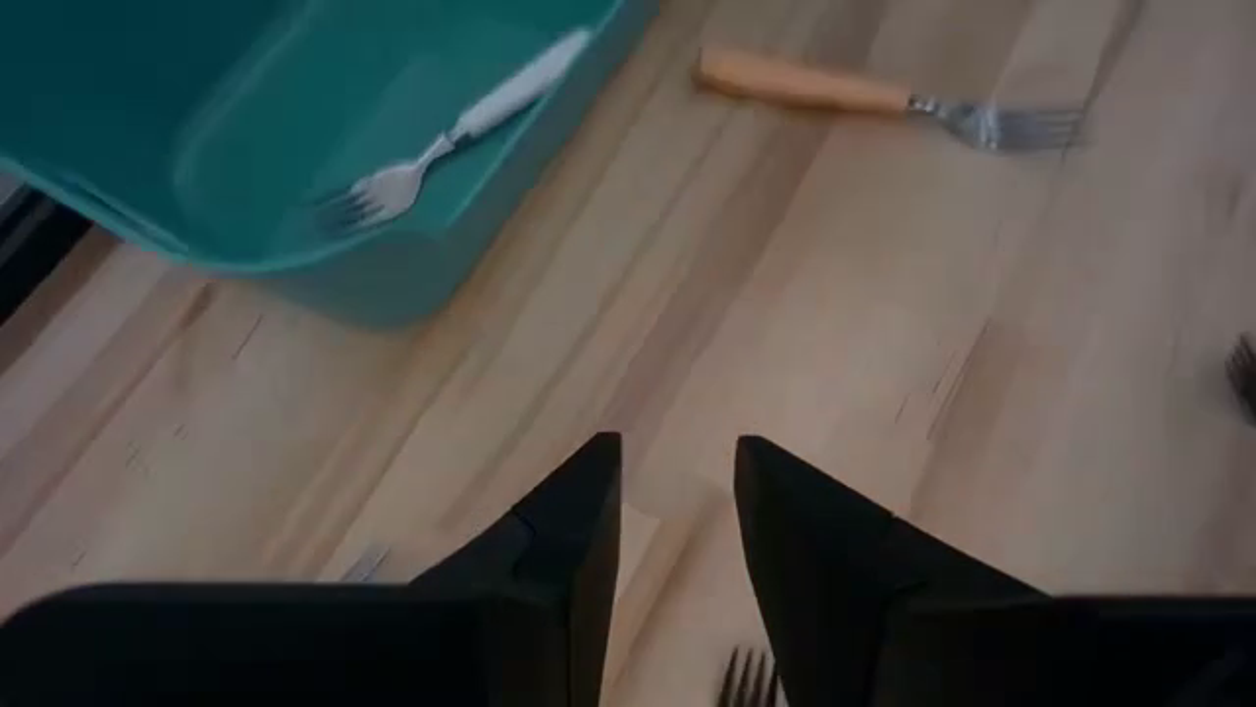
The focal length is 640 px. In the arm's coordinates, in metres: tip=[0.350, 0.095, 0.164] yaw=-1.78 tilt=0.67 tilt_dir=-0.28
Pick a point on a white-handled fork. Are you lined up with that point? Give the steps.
White-handled fork: at (462, 134)
Where the gripper would land if it went straight down: (634, 530)
Gap right in the image: about -0.083 m
Gap up in the image: about 0.181 m
Image right, in the arm's axes = (cos(yaw), sin(yaw)) = (cos(-1.78), sin(-1.78)) = (-0.208, -0.978)
Image up, in the arm's axes = (-sin(yaw), cos(yaw)) = (0.978, -0.208)
Move = gap right * image right + gap up * image up = -0.083 * (-0.208, -0.978) + 0.181 * (0.978, -0.208) = (0.194, 0.044) m
Target = tip + move = (0.350, 0.095) + (0.194, 0.044) = (0.544, 0.139) m
Distance to move = sqrt(0.194^2 + 0.044^2) = 0.199 m
Lined up (within 0.02 m)? 0.199 >= 0.02, so no
